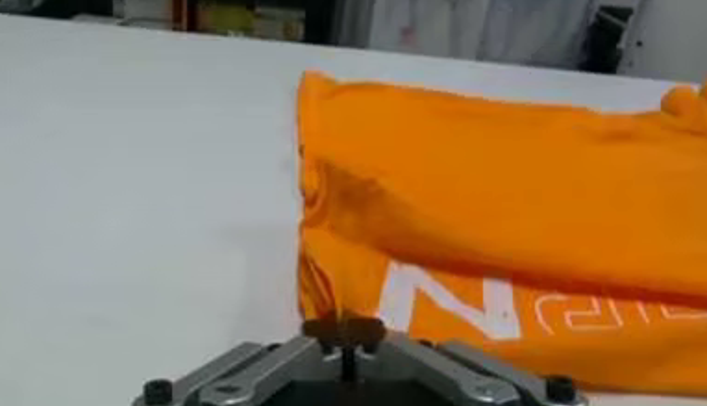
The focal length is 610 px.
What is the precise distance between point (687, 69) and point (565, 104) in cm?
186.4

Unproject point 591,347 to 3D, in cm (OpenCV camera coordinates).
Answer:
(9.3, 5.7, 24.9)

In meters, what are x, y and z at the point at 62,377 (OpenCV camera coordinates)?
(-0.102, 0.061, 0.208)

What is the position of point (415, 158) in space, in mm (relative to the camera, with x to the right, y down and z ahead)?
(40, -29, 402)

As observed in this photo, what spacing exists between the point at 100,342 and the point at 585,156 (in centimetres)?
35.1

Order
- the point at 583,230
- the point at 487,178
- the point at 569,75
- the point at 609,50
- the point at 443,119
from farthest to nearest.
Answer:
the point at 609,50 → the point at 569,75 → the point at 443,119 → the point at 487,178 → the point at 583,230

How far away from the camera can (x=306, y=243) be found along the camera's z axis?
28.4 cm

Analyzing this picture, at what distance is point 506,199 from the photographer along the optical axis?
36.9 centimetres

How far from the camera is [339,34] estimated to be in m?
1.776

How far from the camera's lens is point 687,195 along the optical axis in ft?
1.335

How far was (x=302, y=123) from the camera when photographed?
16.30 inches

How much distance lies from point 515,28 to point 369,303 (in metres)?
1.872

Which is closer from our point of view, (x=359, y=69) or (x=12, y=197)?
(x=12, y=197)

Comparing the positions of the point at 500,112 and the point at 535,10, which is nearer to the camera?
the point at 500,112

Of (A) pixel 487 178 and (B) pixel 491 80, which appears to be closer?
(A) pixel 487 178

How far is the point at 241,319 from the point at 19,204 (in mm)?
137

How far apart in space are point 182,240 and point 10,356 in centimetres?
9.5

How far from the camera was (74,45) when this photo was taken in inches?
19.88

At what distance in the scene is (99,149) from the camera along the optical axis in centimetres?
35.5

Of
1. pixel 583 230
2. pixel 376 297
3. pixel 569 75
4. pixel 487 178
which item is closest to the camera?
pixel 376 297

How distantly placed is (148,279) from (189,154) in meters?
0.122

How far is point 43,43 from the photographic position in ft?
1.637

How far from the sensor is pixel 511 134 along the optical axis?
1.517ft
